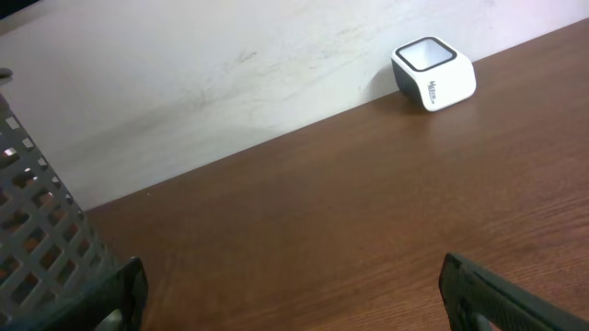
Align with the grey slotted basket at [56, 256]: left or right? left
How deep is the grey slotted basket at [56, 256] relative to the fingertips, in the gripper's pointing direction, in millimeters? 147mm
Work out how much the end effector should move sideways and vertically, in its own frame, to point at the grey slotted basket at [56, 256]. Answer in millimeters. left 231mm, then down 132mm
